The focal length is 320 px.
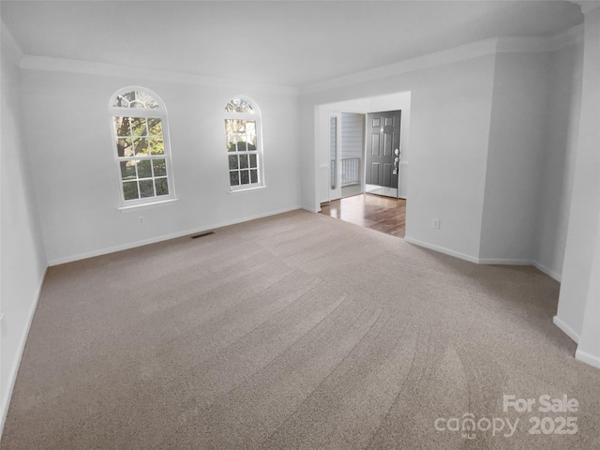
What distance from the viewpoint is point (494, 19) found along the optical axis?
276cm

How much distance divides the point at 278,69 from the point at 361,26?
71.2 inches

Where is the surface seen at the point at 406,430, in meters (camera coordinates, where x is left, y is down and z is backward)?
(-0.55, 1.07, -1.67)

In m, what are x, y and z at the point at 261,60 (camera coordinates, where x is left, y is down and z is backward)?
(0.47, -1.99, -3.90)

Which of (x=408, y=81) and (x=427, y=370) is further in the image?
(x=408, y=81)

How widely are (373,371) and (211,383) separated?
104cm

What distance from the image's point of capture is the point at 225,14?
2537mm

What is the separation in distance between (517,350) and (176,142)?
184 inches

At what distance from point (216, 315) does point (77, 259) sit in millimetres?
2553

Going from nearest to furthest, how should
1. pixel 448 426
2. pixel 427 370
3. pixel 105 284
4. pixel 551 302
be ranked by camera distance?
1. pixel 448 426
2. pixel 427 370
3. pixel 551 302
4. pixel 105 284

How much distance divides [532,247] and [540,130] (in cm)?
130

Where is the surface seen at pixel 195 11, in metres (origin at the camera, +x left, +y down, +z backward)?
(0.81, -1.64, -2.48)

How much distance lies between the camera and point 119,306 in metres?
3.01

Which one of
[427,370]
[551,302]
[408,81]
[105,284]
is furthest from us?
[408,81]

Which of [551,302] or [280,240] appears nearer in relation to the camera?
[551,302]

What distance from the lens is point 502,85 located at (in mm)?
3357

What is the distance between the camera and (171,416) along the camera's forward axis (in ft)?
5.85

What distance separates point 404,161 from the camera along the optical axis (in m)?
7.30

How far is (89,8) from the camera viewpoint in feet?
7.84

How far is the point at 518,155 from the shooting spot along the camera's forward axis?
347 centimetres

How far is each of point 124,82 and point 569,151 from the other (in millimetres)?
5115

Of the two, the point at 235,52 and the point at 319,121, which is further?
the point at 319,121

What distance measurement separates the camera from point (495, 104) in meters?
3.41
